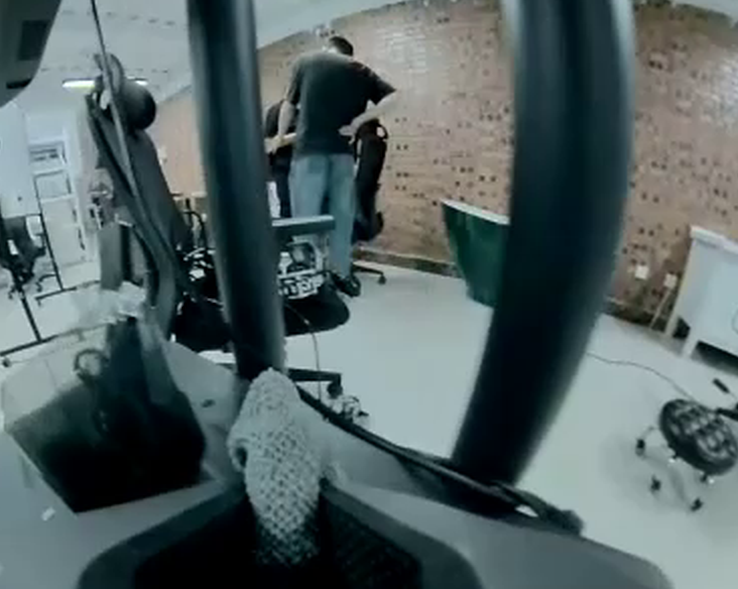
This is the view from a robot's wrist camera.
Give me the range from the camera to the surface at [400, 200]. 287 cm.
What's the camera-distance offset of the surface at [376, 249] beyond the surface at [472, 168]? 61 cm.
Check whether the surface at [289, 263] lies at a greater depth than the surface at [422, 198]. No.
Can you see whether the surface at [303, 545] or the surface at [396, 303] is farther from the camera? The surface at [396, 303].
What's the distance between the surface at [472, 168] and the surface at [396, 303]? 132 cm.
